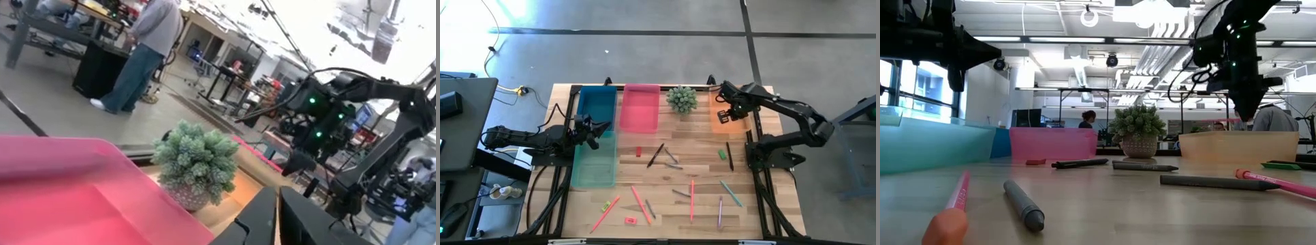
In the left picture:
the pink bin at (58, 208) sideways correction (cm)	25 left
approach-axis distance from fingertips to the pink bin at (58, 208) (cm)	19
